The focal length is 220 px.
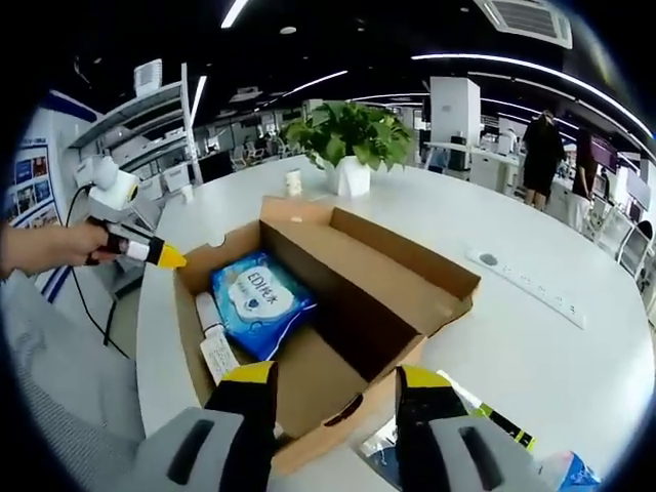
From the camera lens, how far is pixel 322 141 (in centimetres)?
53.6

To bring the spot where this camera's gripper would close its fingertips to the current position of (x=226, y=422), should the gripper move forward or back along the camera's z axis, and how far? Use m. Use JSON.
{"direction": "back", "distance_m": 0.077}

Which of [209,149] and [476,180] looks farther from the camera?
[209,149]

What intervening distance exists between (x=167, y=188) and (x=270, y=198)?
88.43 inches

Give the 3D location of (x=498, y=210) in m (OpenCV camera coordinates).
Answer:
(0.523, -0.173, 0.540)

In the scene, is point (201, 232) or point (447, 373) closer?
point (447, 373)

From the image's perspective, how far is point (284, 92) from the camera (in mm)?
4831

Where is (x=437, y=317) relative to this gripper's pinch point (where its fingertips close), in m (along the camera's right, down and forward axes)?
(0.078, -0.009, 0.046)

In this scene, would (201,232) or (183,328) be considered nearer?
(183,328)

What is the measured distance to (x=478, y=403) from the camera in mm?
153

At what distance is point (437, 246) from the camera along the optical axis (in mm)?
391

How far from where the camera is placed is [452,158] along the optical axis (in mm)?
3342

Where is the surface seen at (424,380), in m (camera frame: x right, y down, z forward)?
(0.041, 0.054, 0.084)

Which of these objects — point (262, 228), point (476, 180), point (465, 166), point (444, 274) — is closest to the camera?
point (444, 274)

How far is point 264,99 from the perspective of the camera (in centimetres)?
478.6

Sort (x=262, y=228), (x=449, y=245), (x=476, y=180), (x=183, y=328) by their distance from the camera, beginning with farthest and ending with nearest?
(x=476, y=180), (x=449, y=245), (x=262, y=228), (x=183, y=328)

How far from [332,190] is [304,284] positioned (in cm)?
47.9

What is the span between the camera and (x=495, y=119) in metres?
3.852

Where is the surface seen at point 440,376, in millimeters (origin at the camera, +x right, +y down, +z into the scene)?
(50, 54, 86)

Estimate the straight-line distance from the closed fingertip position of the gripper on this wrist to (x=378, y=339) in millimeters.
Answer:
66

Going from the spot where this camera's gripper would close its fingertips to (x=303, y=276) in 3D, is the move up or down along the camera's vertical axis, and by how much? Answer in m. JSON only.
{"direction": "up", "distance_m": 0.041}

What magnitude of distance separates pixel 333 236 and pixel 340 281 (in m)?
0.179

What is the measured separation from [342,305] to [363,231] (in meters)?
0.189

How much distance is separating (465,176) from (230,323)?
439.7 centimetres

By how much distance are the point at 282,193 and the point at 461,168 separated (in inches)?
161.77

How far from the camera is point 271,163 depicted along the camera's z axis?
1.469m

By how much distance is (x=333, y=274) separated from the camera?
0.685 feet
